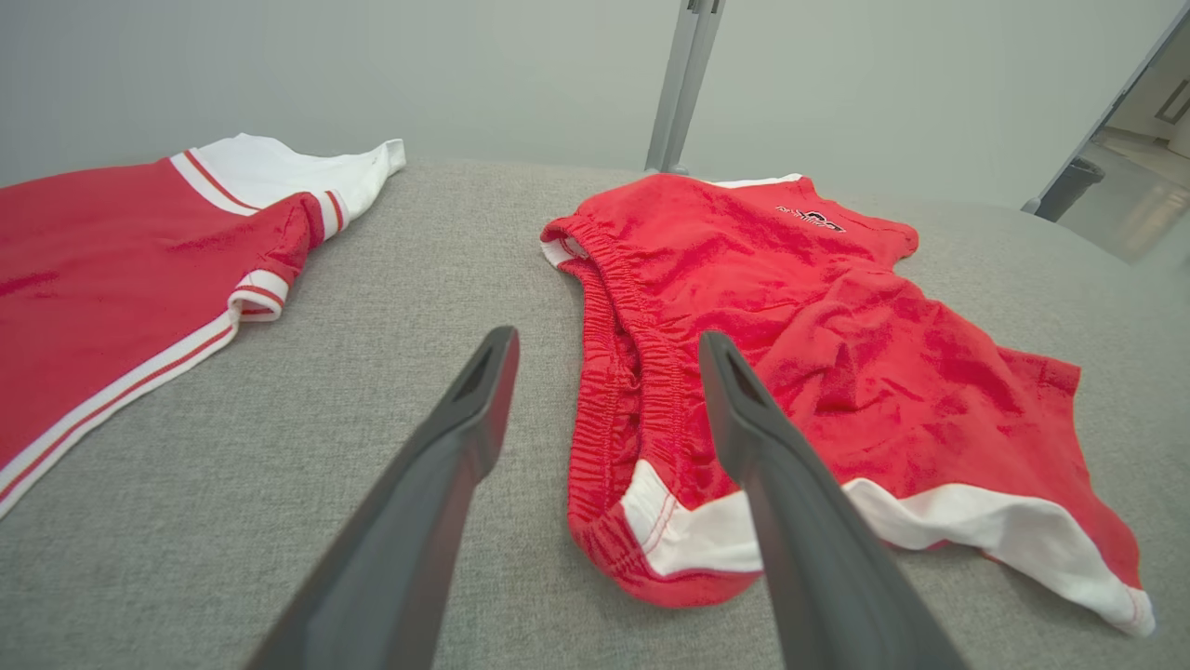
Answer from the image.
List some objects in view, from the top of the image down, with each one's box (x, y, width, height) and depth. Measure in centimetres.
1. dark trash bin: [1036, 157, 68, 64]; 97.7 cm
2. red clothing garment: [541, 175, 614, 460]; 19.8 cm

